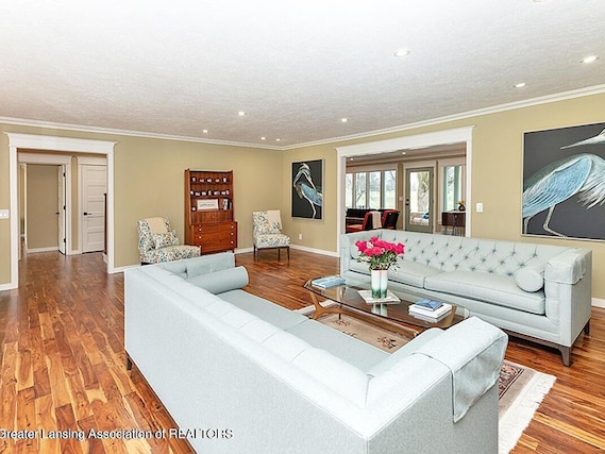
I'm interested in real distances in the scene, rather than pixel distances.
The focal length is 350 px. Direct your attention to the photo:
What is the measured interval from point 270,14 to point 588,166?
3.92m

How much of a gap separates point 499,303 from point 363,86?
8.25ft

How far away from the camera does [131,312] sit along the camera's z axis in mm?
2493

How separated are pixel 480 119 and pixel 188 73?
3.93 m

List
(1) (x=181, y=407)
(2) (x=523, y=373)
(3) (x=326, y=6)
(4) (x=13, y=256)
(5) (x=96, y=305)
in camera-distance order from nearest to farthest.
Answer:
(1) (x=181, y=407), (3) (x=326, y=6), (2) (x=523, y=373), (5) (x=96, y=305), (4) (x=13, y=256)

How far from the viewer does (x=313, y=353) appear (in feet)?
3.87

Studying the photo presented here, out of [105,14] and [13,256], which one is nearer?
[105,14]

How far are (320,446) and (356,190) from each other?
12.0 m

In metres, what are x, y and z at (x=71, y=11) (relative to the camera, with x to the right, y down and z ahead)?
(-1.43, -1.34, 2.16)

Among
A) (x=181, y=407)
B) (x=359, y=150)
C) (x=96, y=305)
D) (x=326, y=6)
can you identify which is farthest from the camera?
(x=359, y=150)

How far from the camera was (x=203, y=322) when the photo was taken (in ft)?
5.01

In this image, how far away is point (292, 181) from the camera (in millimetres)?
8235

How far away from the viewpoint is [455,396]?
3.72ft

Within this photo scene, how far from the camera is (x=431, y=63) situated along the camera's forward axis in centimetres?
307

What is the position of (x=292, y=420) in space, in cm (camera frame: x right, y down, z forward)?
(-3, 58, 104)

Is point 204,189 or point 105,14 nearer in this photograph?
point 105,14

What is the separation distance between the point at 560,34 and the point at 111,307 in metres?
5.06

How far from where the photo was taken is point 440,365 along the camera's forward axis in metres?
1.11

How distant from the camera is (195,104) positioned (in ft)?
14.3

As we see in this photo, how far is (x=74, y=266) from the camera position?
6587 millimetres

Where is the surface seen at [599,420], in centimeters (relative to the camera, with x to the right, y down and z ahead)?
(175, 114, 205)

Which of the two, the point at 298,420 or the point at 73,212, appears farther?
the point at 73,212

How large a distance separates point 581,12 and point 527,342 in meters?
2.58
